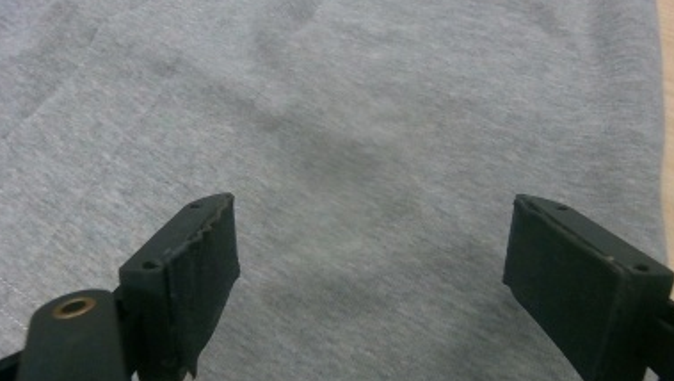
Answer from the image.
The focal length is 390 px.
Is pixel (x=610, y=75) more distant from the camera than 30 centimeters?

Nope.

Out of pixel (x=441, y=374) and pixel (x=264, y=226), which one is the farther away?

Pixel (x=264, y=226).

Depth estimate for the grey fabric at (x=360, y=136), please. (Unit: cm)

14.2 centimeters.

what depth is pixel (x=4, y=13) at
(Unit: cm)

18.6 centimeters.

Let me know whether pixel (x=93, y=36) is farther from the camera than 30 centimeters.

Nope.

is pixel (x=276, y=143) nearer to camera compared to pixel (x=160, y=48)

Yep.

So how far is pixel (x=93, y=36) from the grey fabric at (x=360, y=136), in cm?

13.3 centimeters.

